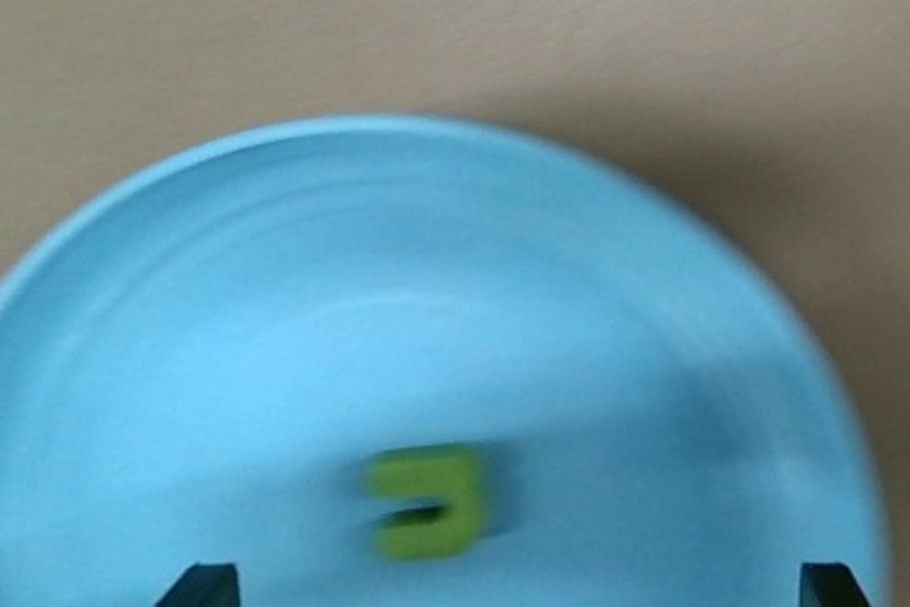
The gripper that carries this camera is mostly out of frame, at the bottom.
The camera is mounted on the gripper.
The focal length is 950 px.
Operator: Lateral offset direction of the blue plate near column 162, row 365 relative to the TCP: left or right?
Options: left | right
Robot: left
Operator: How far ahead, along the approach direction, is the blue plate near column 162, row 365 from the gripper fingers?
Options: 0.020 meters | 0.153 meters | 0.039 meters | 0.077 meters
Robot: 0.039 meters
